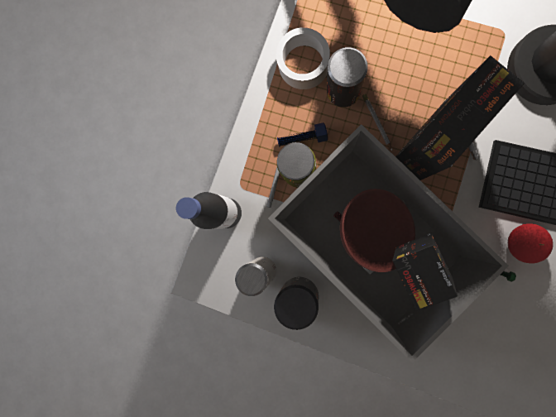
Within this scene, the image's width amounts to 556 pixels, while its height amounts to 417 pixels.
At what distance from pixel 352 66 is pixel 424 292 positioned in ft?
1.226

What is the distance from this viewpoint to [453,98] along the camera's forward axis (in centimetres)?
54.4

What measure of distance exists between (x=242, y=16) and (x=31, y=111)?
3.228ft

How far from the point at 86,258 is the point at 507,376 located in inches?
62.04

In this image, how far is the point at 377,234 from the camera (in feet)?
2.179

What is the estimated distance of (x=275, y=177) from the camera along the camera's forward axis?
0.763m

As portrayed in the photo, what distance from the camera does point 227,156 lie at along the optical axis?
0.785 metres

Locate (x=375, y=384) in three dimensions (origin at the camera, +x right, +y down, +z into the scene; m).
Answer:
(0.388, 0.698, 1.547)

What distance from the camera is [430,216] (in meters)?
0.667

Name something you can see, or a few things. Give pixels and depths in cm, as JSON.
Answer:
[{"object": "bolt", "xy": [316, 134], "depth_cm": 74.2}, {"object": "bowl", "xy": [376, 228], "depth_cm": 66.5}]

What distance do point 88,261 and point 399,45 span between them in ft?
4.893

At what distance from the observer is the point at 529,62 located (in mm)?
695

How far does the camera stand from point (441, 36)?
2.455 ft

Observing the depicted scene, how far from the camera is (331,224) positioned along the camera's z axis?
0.753 m

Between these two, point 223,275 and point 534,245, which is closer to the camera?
point 534,245

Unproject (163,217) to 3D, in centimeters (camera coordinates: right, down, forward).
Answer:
(-47.3, 3.7, 167.0)
